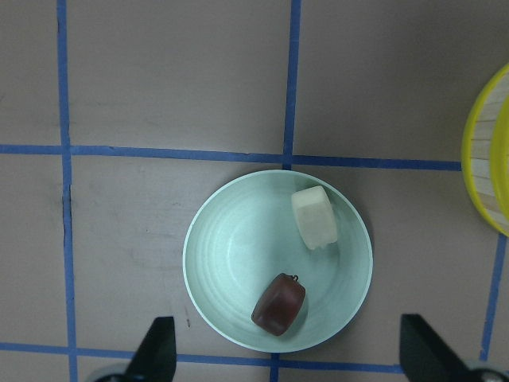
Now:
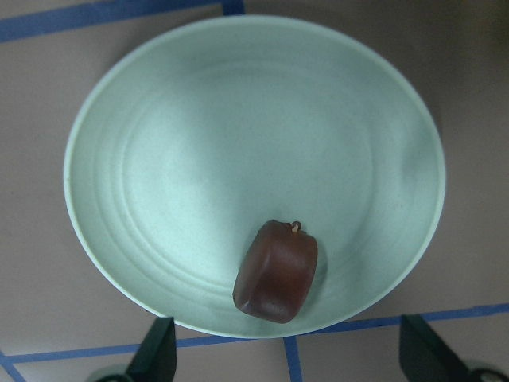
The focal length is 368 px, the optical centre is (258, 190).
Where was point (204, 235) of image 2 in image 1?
[242, 277]
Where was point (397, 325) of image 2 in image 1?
[344, 371]
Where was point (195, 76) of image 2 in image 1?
[263, 191]
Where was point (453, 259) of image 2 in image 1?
[380, 324]
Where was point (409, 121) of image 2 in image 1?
[357, 231]
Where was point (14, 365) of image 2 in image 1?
[77, 357]
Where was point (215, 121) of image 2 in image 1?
[266, 214]
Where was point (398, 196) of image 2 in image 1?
[350, 271]
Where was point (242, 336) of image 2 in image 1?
[249, 346]
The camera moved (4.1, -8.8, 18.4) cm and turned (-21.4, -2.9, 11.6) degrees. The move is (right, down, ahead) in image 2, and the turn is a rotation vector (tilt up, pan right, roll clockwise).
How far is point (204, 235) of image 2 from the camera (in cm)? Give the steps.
Match in image 1: (242, 277)
Lens distortion: small
With the camera's turn undone = (242, 277) rotated by (21.4, 2.9, -11.6) degrees = (264, 138)
Shift in y = 138 − 235 = -97 px
Pixels from centre = 138 − 190 = -52 px
Depth = (focal length × move down − pixels from centre × move ahead) / shift = (368 × (-8.8) − (-52) × 18.4) / (-97) = (-3238.4 − (-956.8)) / (-97) = -2281.6 / (-97) = 23.5 cm
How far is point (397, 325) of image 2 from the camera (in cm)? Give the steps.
Match in image 1: (344, 371)
Lens distortion: small
With the camera's turn undone = (344, 371) rotated by (21.4, 2.9, -11.6) degrees = (374, 203)
Shift in y = 203 − 325 = -122 px
Pixels from centre = 203 − 190 = 13 px
Depth = (focal length × move down − pixels from centre × move ahead) / shift = (368 × (-8.8) − 13 × 18.4) / (-122) = (-3238.4 − 239.2) / (-122) = -3477.6 / (-122) = 28.5 cm
